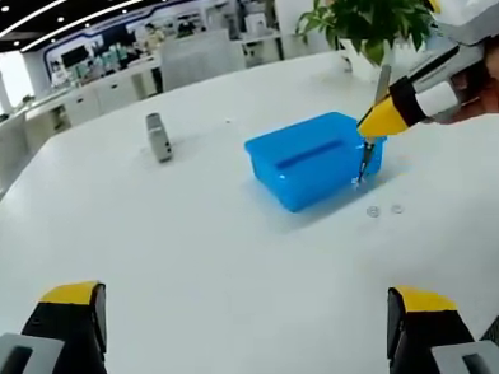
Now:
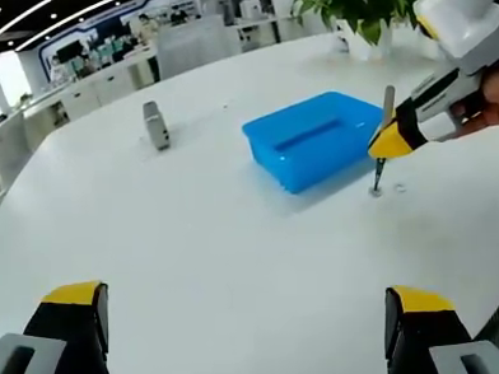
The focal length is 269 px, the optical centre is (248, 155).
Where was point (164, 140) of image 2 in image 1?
[166, 152]
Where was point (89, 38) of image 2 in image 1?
[94, 44]
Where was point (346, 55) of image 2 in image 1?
[349, 75]
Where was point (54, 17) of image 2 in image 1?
[60, 20]
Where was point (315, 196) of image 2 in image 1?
[313, 215]
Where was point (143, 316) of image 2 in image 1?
[140, 325]
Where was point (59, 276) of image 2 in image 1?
[56, 281]
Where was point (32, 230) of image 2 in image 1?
[30, 233]
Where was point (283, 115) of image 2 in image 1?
[285, 133]
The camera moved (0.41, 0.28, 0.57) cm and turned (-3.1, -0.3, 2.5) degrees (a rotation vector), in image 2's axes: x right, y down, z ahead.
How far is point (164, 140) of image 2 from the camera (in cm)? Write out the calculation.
In image 1: (166, 152)
Lens distortion: small
Without the rotation = (166, 152) rotated by (3.1, 0.3, -2.5) degrees = (167, 141)
Shift in x = 167 − 164 = 3 px, too small to triangulate
Depth by eye ≈ 48.1 cm
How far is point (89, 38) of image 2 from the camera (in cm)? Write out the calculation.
In image 1: (94, 44)
Lens distortion: too large to triangulate
Depth by eye ≈ 431.8 cm
